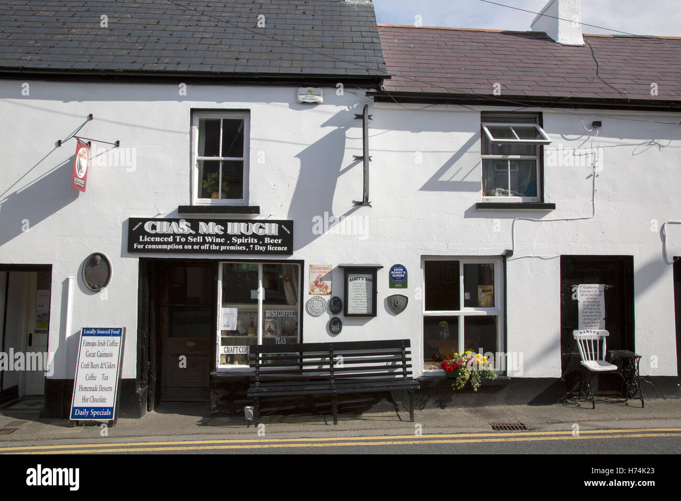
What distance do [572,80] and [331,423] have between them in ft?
24.1

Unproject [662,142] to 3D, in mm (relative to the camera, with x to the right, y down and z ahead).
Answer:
(5596, -1868, 8000)

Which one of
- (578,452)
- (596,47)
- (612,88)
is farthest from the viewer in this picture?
(596,47)

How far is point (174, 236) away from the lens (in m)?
7.23

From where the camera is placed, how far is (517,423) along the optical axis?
6.66 m

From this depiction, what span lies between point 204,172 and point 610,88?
7.34 m

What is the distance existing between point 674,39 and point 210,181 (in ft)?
36.2

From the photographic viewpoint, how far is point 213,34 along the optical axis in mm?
8461

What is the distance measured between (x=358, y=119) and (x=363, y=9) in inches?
136

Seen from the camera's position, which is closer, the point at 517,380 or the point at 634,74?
the point at 517,380

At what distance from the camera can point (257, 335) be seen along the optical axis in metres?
7.49

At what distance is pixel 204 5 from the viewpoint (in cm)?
925

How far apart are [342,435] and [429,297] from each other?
8.91ft

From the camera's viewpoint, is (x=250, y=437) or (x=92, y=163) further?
(x=92, y=163)

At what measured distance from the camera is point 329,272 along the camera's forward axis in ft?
24.2

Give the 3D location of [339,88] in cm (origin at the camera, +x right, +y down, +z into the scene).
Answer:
(-1, -267, 760)

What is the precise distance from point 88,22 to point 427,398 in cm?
905

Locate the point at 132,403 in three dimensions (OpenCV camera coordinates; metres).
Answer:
(-3.19, 2.35, 7.08)

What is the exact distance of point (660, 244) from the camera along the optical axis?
25.7 feet

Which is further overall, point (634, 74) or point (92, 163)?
point (634, 74)

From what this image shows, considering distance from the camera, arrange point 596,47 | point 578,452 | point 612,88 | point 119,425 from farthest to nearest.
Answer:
point 596,47 > point 612,88 > point 119,425 > point 578,452

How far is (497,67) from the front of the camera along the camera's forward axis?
344 inches

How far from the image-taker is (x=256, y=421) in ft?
22.0
